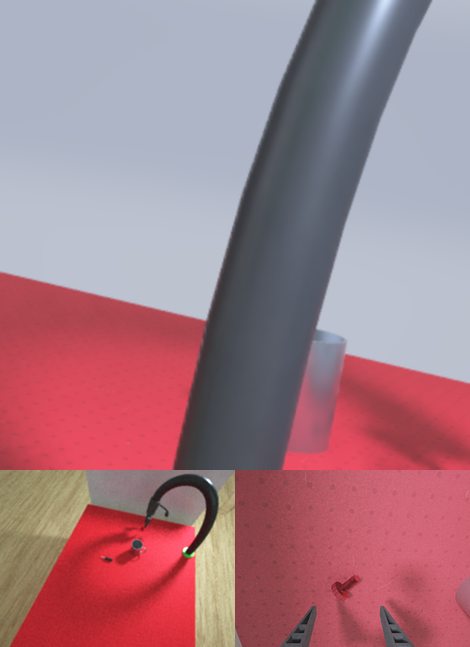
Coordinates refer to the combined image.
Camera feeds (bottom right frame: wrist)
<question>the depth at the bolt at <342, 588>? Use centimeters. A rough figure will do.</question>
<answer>22 cm</answer>
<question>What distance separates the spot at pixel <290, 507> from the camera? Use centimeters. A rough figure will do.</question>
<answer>18 cm</answer>
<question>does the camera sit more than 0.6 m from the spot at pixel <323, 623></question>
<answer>no</answer>
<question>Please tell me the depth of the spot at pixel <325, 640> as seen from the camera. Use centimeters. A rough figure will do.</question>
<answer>29 cm</answer>
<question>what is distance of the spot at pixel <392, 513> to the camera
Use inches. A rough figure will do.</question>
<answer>8 in</answer>
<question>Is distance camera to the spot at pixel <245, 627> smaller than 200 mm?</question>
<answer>no</answer>
